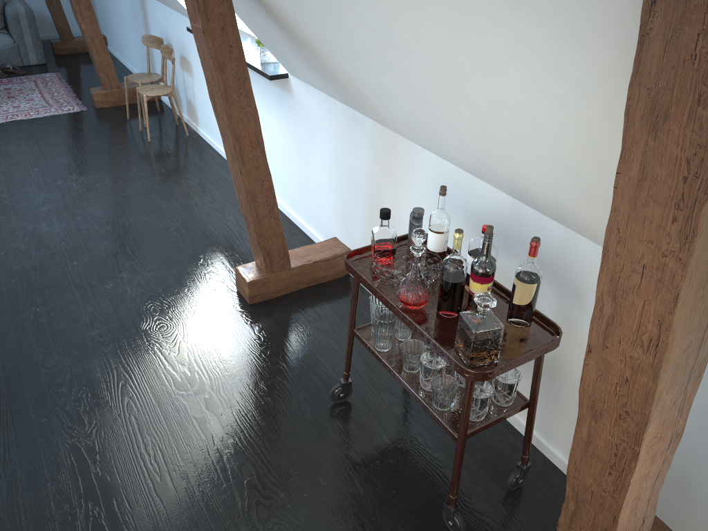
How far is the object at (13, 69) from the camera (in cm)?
667.5
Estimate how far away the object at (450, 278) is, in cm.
194.1
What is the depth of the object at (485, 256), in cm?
205.1
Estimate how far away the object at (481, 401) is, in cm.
202.0
